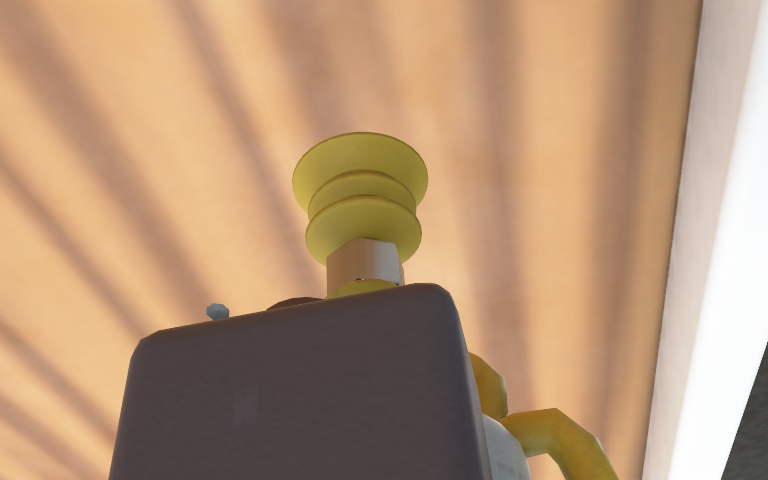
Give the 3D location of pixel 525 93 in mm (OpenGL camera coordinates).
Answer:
(48, 50, -249)

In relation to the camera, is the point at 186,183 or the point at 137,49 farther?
the point at 186,183

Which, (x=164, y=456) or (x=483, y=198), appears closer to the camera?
(x=164, y=456)

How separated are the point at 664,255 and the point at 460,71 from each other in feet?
0.47

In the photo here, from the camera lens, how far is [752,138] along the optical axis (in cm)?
21.1

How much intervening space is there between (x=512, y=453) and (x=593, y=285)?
261mm

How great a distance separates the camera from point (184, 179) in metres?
0.27

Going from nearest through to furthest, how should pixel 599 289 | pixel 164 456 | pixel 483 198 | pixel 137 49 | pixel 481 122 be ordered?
1. pixel 164 456
2. pixel 137 49
3. pixel 481 122
4. pixel 483 198
5. pixel 599 289

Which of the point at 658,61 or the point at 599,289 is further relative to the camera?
the point at 599,289

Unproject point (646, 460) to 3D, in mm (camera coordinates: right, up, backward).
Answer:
(169, -142, -474)

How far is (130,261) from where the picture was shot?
303 millimetres

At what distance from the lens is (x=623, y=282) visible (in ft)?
1.10

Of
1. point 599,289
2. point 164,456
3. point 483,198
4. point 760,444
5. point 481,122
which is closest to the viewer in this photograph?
point 164,456

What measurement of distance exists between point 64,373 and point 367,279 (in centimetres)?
30.2

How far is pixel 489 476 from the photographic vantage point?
0.07m

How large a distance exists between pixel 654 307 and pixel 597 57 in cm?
15.9

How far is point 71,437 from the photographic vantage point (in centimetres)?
41.6

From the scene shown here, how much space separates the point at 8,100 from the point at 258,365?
0.21m

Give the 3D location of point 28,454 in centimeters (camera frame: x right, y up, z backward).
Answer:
(-20.7, -12.5, -42.9)

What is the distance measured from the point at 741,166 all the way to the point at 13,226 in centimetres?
25.8

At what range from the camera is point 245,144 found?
0.26 meters

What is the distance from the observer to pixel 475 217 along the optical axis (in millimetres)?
296

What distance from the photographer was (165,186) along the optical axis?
0.891 ft
